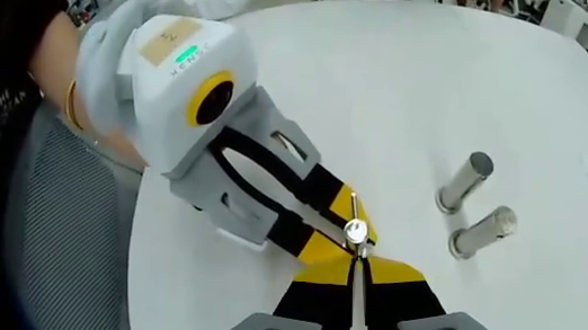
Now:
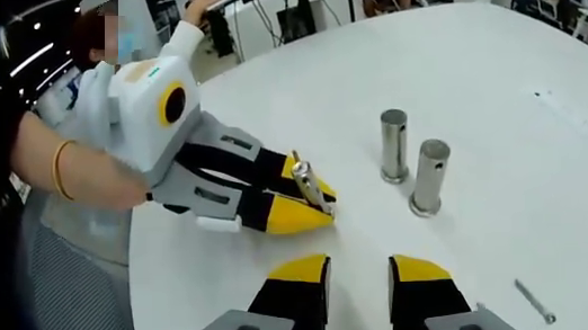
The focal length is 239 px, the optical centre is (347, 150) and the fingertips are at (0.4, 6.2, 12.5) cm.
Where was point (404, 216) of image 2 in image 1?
[440, 249]
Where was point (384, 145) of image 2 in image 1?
[456, 178]
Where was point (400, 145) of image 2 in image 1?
[471, 188]
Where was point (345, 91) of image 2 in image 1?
[425, 84]
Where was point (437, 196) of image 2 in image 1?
[477, 249]
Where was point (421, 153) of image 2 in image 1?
[491, 215]
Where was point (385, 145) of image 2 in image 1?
[457, 179]
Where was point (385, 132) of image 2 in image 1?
[465, 171]
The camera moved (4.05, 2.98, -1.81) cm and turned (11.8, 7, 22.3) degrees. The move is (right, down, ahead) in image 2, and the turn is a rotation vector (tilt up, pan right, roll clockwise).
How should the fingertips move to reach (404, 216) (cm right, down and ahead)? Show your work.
Match in image 1: (440, 249)
Lens distortion: too large to triangulate
Depth ≈ 17.9 cm
Right of the camera ≈ 4.5 cm
Down from the camera ≈ 5.2 cm
Offset = (right, down, depth) - fingertips = (4.5, 5.2, 17.9) - (0.4, 6.2, 12.5) = (4.1, -1.0, 5.4) cm
Would the fingertips close on that exact spot? no
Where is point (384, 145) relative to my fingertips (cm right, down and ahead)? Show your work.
Match in image 1: (456, 178)
Lens distortion: too large to triangulate
Depth ≈ 18.3 cm
Right of the camera = (x - centre x) × depth / focal length = (384 - 347) × 18.3 / 239 = 2.8 cm
Down from the camera = (y - centre y) × depth / focal length = (145 - 150) × 18.3 / 239 = -0.4 cm
Offset = (right, down, depth) - fingertips = (2.8, -0.4, 18.3) - (0.4, 6.2, 12.5) = (2.4, -6.6, 5.8) cm
Would the fingertips close on that exact spot? no
